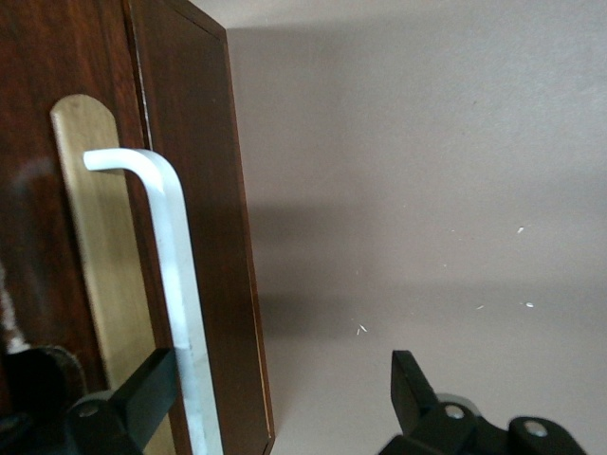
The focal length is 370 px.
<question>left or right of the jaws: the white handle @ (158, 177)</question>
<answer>left</answer>
